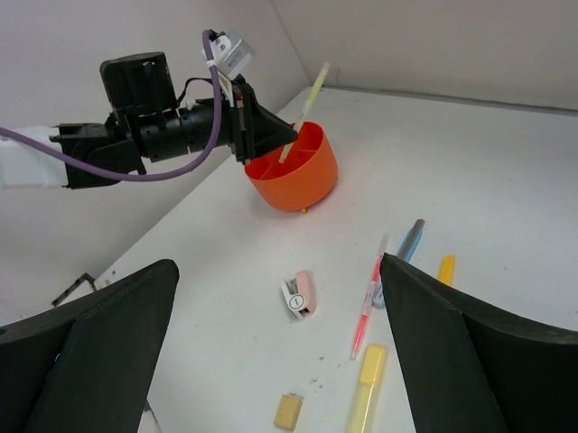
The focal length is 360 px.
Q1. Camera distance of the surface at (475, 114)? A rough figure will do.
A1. ~594 mm

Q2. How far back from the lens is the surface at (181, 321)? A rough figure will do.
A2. ~573 mm

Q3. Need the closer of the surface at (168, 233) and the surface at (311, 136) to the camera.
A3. the surface at (311, 136)

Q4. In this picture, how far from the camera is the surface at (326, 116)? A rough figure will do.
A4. ~790 mm

